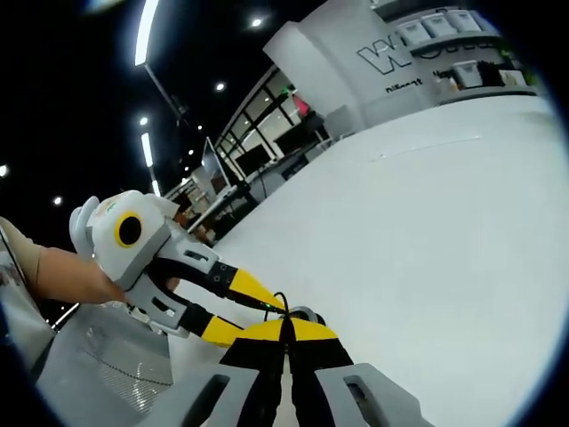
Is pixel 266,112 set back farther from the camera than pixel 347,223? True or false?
true
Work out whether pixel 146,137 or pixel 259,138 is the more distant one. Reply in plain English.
Pixel 259,138 is the farther one.
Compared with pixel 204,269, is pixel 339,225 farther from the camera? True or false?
true
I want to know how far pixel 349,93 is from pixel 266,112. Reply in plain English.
It's about 1.94 m.
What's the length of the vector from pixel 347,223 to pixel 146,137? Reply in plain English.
Estimated: 3.04 m.
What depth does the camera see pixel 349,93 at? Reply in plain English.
1.71 m.
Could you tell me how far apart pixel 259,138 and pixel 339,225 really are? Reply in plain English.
Looks like 3.86 m.
